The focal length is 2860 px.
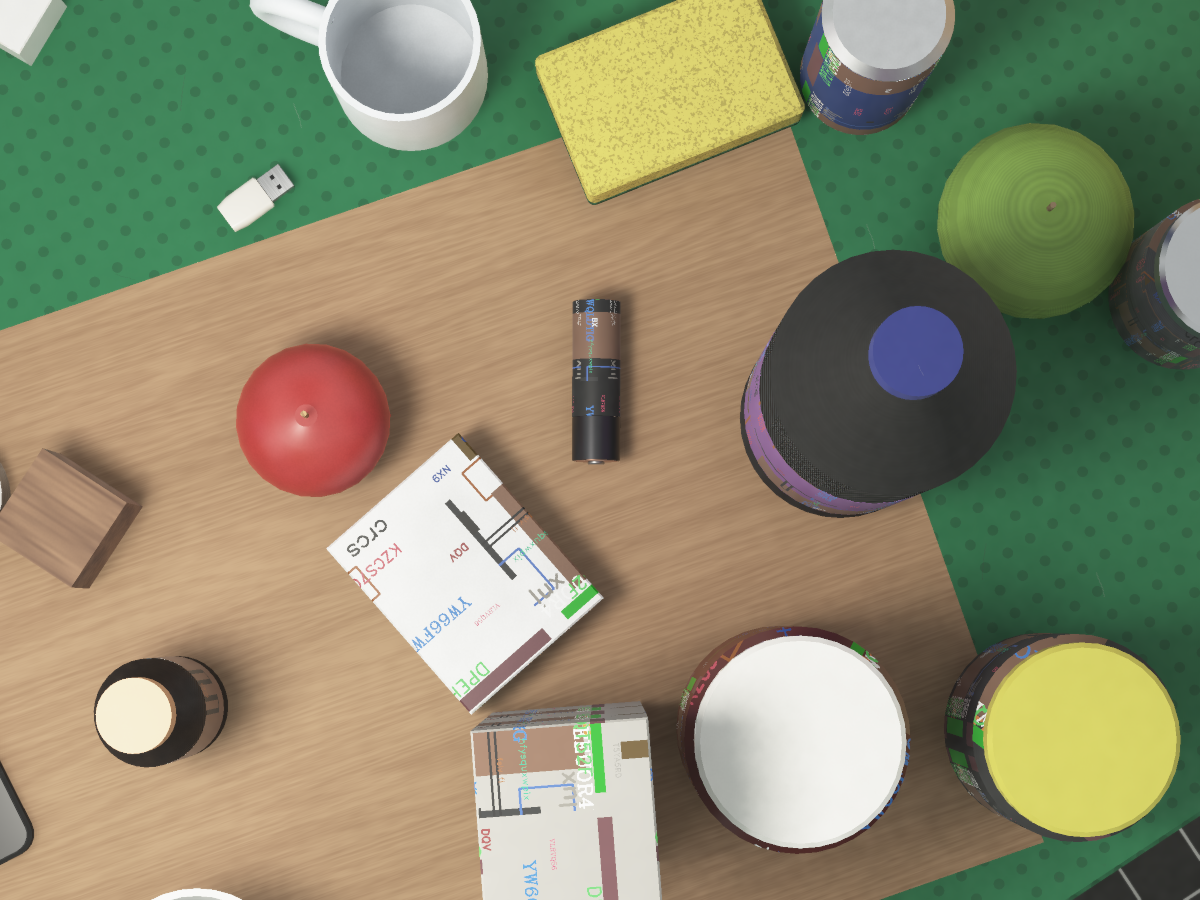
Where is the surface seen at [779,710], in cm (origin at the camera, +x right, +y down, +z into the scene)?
(6.9, 10.1, 110.6)

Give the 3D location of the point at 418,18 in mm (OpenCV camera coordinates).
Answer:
(-80, -191, 1263)

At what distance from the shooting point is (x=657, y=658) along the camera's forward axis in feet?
4.101

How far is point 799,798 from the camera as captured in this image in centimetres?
110.4

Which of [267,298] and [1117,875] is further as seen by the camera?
[1117,875]

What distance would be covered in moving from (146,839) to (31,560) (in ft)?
0.443

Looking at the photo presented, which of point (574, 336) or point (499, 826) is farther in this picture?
point (574, 336)

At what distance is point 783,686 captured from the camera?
1106 mm

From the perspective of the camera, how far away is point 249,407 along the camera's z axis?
1.206 meters

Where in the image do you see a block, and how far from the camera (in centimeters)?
[65, 519], 121.1 centimeters

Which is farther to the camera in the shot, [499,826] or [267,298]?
[267,298]

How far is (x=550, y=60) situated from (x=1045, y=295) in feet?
0.771

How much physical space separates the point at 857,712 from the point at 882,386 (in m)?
0.191

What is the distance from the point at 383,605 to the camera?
1223mm

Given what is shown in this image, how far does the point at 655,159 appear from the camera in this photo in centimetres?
123.2

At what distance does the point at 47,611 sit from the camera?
4.105 ft

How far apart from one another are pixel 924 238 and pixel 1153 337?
0.383 ft

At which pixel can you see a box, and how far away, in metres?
(566, 804), 1.034 metres

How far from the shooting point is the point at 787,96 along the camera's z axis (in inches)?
48.56
